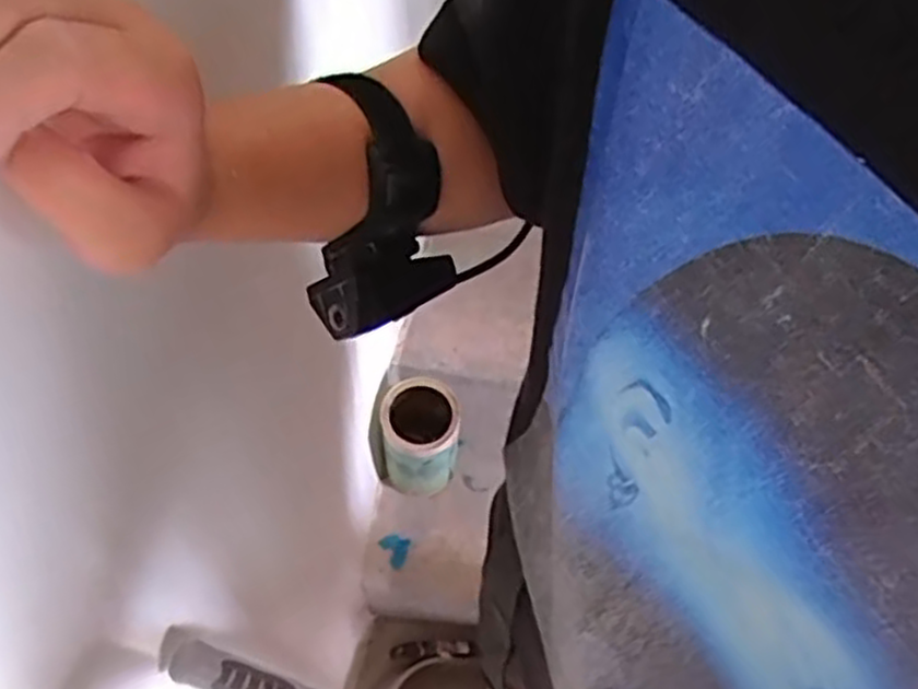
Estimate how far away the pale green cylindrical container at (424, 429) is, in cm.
120.1
